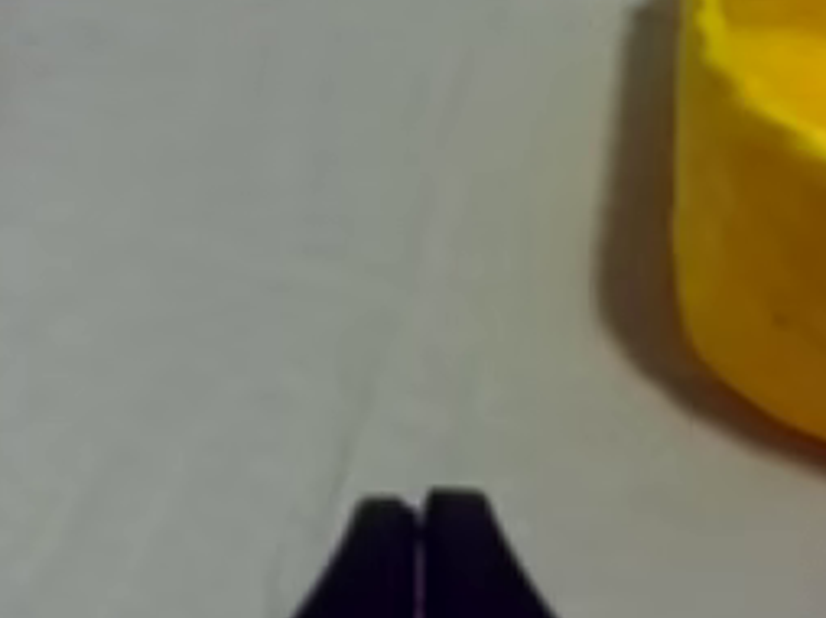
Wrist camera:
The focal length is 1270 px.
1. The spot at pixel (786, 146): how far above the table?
about 94 mm
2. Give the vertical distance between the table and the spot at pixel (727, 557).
about 0 mm
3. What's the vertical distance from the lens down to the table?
about 260 mm
